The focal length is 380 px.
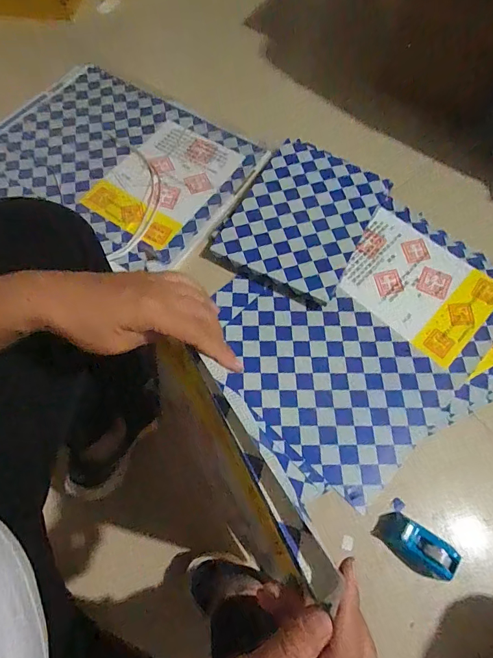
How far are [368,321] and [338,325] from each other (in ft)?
0.23

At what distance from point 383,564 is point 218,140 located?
105.3 centimetres

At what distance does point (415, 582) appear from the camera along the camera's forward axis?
64.7 centimetres

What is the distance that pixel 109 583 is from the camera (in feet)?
2.12

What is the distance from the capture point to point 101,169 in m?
1.01

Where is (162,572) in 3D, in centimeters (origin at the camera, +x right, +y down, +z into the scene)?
(-14.4, 41.7, 65.1)

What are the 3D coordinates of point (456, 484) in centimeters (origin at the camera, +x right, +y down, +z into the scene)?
(40.8, 30.2, 73.8)

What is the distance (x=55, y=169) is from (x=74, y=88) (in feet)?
1.05

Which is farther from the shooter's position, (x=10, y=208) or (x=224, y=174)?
(x=224, y=174)

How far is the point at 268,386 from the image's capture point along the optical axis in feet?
2.59

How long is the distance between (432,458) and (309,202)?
640 mm

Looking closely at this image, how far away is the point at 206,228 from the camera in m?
0.93

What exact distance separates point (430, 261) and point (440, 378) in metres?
0.30

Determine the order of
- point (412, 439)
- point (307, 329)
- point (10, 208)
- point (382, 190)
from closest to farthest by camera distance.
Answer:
point (10, 208), point (412, 439), point (307, 329), point (382, 190)

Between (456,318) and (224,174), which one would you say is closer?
(456,318)

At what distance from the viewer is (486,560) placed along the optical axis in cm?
67.2

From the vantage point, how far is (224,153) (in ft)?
3.38

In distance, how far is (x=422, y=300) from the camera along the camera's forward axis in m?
0.88

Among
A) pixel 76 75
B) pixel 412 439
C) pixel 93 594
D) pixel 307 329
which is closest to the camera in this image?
pixel 93 594

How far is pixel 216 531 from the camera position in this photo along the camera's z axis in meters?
0.67

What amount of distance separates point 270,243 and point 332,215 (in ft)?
0.57

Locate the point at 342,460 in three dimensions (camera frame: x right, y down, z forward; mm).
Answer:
(186, 254, 734)

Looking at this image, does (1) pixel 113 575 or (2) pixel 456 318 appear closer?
(1) pixel 113 575
